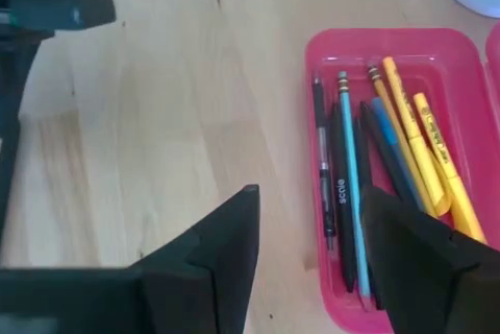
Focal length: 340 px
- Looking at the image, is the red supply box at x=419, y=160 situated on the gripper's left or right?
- right
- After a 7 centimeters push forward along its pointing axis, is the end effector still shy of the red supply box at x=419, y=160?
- Yes.
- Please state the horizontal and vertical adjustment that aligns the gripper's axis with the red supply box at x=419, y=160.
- Right 10.2 centimeters, down 4.6 centimeters.
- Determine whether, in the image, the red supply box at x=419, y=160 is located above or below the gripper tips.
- Above.
